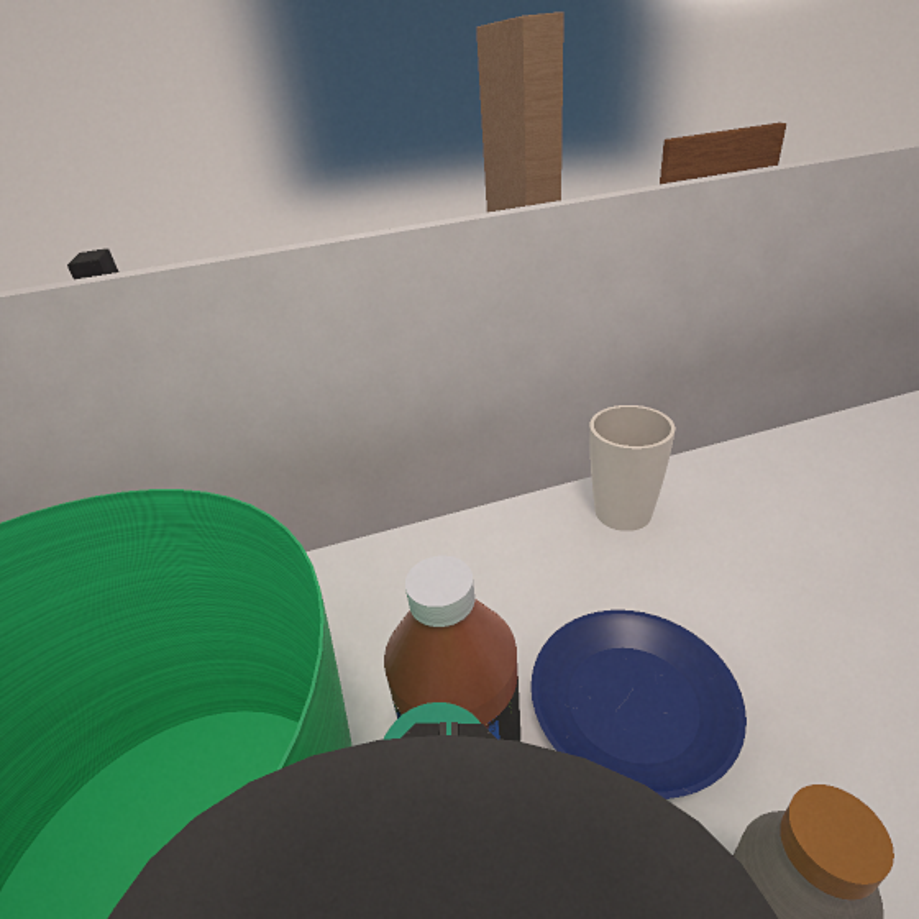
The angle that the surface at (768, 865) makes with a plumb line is 22°.
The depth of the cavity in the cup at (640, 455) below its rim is 91 millimetres.
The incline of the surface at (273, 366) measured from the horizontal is 90°.
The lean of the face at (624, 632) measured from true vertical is 64°.
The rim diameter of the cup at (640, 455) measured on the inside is 61 millimetres.
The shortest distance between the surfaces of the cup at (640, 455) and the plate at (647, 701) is 98 millimetres.
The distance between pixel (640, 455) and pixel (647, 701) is 179 millimetres.
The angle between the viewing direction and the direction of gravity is 55°.
